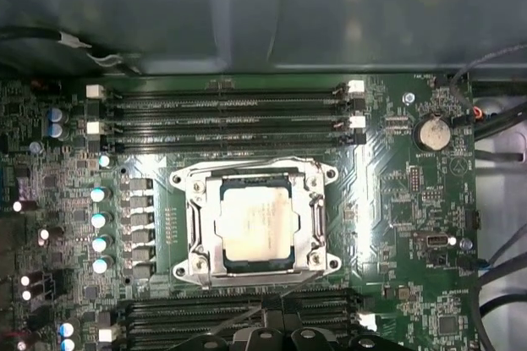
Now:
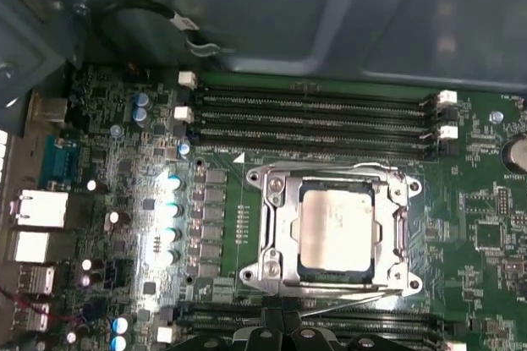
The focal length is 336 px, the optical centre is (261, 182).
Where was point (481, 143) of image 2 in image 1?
[395, 125]
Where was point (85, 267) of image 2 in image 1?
[24, 283]
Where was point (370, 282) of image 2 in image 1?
[291, 267]
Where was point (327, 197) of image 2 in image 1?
[247, 193]
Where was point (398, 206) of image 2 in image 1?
[315, 195]
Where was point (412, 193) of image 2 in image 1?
[329, 180]
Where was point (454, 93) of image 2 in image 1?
[361, 82]
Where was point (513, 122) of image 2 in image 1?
[424, 101]
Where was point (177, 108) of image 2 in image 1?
[88, 124]
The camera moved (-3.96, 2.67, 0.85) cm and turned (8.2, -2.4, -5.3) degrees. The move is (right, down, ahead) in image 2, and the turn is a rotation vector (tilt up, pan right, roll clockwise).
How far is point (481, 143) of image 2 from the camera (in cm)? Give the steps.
Match in image 1: (395, 125)
Lens distortion: small
Without the rotation = (395, 125) rotated by (-8.2, 2.4, 5.3) degrees = (412, 186)
Shift in x = 412 − 481 = -69 px
Pixels from centre = 412 − 261 = 151 px
Depth = (focal length × move right − pixels from centre × move ahead) / shift = (336 × (-3.96) − 151 × 0.85) / (-69) = (-1330.56 − 128.35) / (-69) = -1458.91 / (-69) = 21.1 cm
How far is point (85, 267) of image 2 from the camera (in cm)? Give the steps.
Match in image 1: (24, 283)
Lens distortion: small
Without the rotation = (24, 283) rotated by (-8.2, 2.4, 5.3) degrees = (23, 311)
Shift in x = 23 − 85 = -62 px
Pixels from centre = 23 − 261 = -238 px
Depth = (focal length × move right − pixels from centre × move ahead) / shift = (336 × (-3.96) − (-238) × 0.85) / (-62) = (-1330.56 − (-202.3)) / (-62) = -1128.26 / (-62) = 18.2 cm
